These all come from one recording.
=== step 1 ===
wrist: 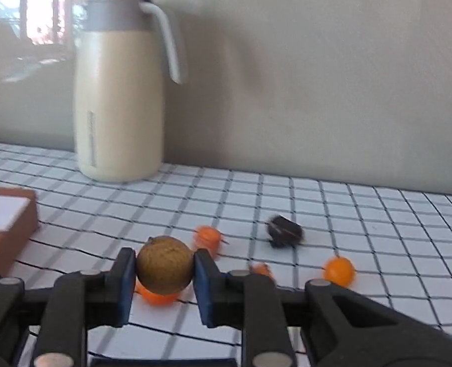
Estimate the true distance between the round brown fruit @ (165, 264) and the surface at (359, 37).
541 millimetres
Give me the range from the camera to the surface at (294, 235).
388 millimetres
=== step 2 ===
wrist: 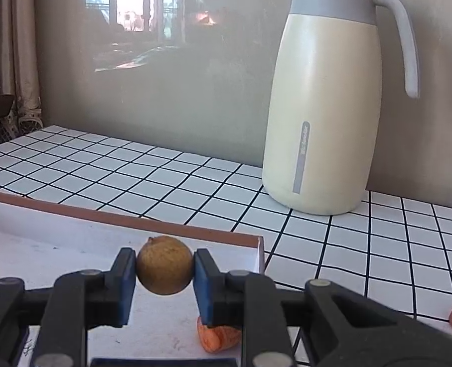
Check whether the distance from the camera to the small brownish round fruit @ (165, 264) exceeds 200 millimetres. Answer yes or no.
no
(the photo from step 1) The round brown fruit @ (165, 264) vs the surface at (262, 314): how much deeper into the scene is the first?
51 millimetres
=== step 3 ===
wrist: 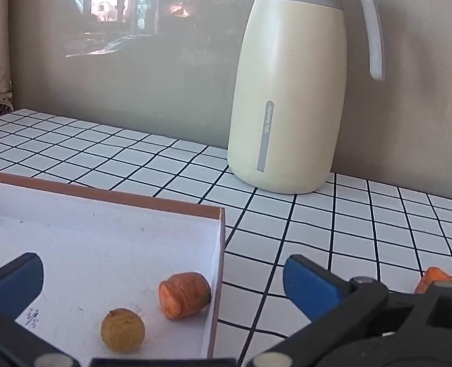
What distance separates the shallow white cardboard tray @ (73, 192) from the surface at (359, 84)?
408 millimetres
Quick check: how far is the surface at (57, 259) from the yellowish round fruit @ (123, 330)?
103 millimetres
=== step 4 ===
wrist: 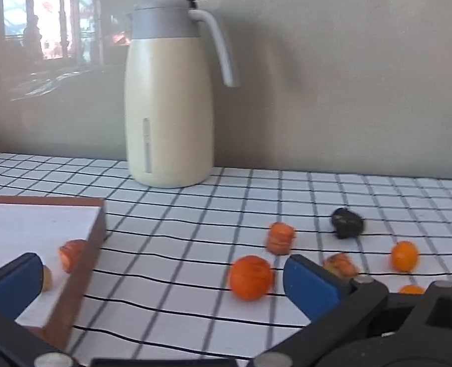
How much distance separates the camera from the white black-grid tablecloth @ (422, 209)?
482 millimetres
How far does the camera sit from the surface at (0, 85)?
684 millimetres
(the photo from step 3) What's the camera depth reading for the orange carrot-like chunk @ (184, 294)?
228 millimetres
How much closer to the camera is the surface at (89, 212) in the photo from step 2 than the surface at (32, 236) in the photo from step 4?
88 millimetres
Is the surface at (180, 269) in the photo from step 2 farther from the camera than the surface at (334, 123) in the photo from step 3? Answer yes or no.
no
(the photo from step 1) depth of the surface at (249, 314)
79 millimetres
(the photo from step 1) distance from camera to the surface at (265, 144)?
622 millimetres
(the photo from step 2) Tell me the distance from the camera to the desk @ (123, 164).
512 millimetres
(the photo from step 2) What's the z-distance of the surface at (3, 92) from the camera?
638 millimetres
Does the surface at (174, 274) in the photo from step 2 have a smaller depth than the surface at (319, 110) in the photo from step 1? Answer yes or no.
yes
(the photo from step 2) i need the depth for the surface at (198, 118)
593 millimetres
